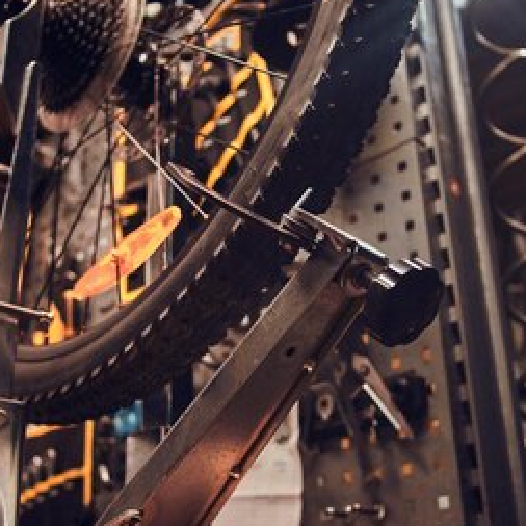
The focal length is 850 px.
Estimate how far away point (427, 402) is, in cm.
55.8
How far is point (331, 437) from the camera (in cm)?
62.1
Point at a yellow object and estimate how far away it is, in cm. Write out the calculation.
Location: (127, 254)
Edges: (71, 298), (179, 211)
Size in the image = sqrt((179 - 71)**2 + (298 - 211)**2) = 139 px
Actual size ~ 8.0 cm
Distance from the camera = focal length * actual size / size in the image = 850 * 8.0 / 139 = 48.9 cm
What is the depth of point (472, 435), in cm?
54.8
